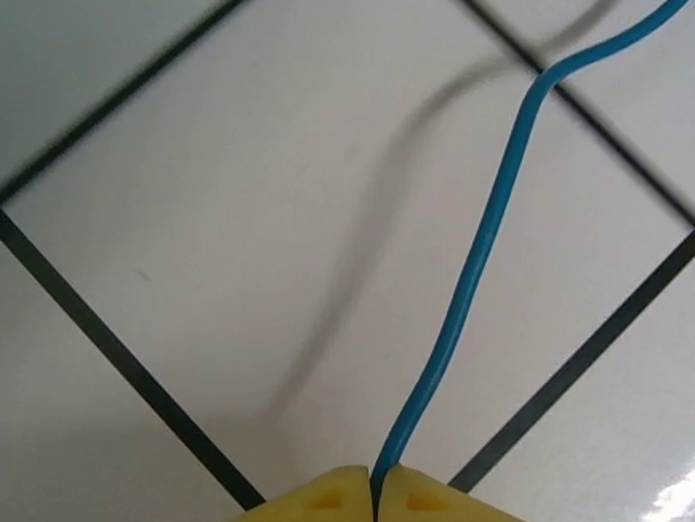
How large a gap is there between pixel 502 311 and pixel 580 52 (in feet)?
0.18

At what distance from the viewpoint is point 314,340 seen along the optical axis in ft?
0.40

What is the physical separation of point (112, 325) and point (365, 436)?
0.05 meters

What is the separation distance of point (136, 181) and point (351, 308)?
0.159ft

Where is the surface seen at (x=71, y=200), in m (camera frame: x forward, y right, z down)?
(0.124, -0.053, -0.012)

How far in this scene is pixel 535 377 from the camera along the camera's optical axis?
0.12 meters

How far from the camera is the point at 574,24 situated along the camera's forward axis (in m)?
0.13

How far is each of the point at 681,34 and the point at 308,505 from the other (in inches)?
4.76

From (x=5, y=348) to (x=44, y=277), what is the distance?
1.5 centimetres

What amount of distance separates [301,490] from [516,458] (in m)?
0.05

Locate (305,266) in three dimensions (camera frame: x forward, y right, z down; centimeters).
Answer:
(12.3, -0.8, 0.1)

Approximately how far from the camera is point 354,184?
0.12 meters

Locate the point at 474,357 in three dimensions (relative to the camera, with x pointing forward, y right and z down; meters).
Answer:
(0.120, 0.024, 0.019)

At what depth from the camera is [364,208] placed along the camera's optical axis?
12.5 cm

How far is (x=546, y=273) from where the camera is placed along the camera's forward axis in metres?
0.12

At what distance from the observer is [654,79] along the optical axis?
5.11 inches

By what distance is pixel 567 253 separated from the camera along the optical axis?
12.4 centimetres

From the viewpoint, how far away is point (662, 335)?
12.2cm
